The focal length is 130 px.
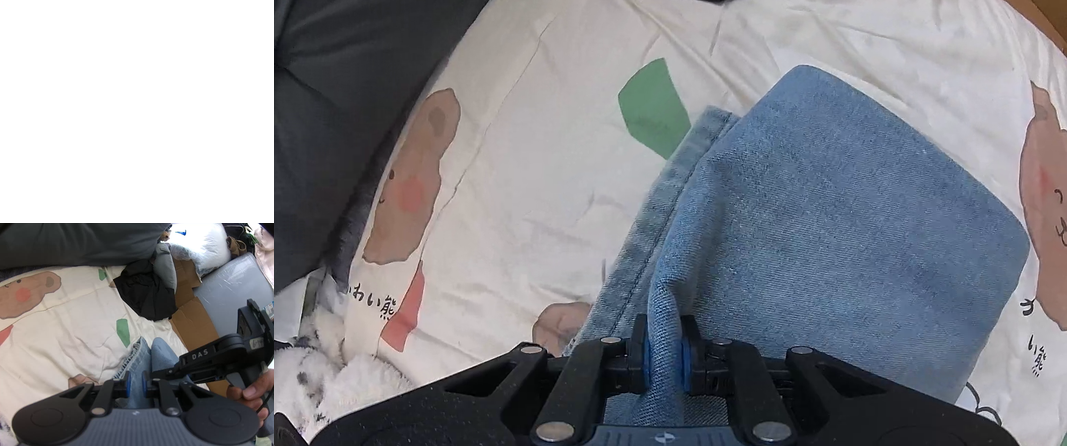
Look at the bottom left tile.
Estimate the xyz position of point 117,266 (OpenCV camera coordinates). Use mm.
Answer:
(-72, -285, 408)

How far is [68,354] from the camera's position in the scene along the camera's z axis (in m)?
0.197

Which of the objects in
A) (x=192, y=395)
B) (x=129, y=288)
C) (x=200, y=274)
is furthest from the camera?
(x=200, y=274)

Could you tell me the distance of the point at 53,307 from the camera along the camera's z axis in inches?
8.16

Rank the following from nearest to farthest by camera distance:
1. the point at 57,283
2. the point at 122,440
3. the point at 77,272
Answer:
the point at 122,440
the point at 57,283
the point at 77,272

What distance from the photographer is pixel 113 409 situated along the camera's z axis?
0.197 ft

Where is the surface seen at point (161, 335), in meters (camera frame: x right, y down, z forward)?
(0.094, -0.025, 0.487)

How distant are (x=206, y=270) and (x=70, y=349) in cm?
76.8

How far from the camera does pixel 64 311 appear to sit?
0.731 feet

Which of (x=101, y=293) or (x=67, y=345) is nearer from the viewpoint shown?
(x=67, y=345)

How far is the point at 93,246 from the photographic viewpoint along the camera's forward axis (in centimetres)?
26.8

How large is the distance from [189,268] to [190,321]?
0.328 meters

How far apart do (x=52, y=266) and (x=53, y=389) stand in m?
0.299

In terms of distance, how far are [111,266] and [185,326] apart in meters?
0.557

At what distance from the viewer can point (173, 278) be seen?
47.3cm

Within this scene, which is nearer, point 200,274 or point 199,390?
point 199,390

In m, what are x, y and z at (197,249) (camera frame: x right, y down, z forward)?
(0.339, -0.526, 0.504)

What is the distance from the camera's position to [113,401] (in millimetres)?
69

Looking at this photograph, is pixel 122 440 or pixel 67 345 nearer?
pixel 122 440

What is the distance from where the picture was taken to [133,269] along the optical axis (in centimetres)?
40.6

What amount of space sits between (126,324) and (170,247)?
56.6 cm

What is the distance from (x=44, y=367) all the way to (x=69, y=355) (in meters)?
0.053

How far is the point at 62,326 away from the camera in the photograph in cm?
20.8
